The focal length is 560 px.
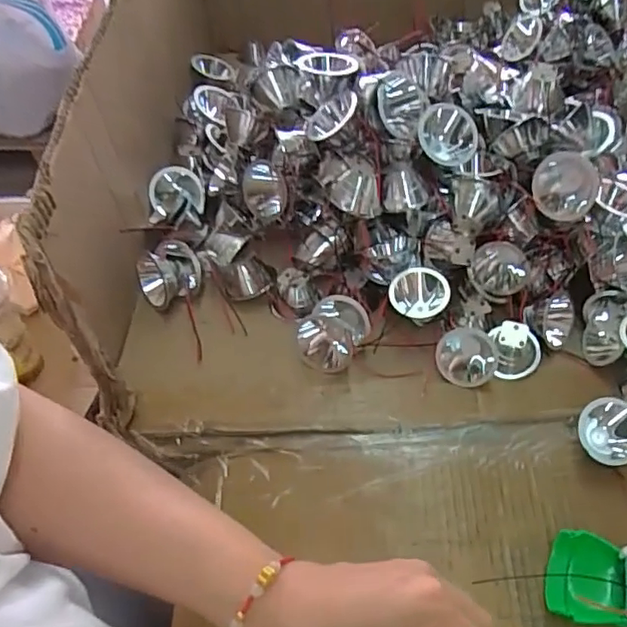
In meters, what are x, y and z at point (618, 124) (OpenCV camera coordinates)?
(0.293, -0.178, 0.528)

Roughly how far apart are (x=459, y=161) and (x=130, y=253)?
238 mm

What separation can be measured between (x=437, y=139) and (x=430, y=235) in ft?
0.217

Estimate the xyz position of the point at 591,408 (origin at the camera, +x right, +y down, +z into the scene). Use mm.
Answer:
(182, 62, 338)

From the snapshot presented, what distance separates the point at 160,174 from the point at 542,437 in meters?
0.352

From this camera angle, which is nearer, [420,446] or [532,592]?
[532,592]

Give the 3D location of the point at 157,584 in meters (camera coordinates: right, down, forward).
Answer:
(-0.068, 0.122, 0.252)

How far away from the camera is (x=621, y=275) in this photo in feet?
1.238

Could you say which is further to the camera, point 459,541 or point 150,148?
point 150,148

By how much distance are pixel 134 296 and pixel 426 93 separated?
0.854ft

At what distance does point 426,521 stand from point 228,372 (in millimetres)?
171

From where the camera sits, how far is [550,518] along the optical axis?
32.3cm

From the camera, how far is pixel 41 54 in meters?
1.369

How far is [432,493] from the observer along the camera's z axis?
34.4cm

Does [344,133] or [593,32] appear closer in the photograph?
[344,133]

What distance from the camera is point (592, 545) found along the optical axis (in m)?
0.285

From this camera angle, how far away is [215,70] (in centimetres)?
62.1

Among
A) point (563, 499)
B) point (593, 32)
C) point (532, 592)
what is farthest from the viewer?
point (593, 32)

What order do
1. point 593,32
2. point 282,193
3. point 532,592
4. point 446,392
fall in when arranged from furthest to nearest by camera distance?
point 593,32, point 282,193, point 446,392, point 532,592

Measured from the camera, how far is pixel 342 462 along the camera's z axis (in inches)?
14.49

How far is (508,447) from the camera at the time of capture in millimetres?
358

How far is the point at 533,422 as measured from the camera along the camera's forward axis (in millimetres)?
367

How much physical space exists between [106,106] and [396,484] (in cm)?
31.1
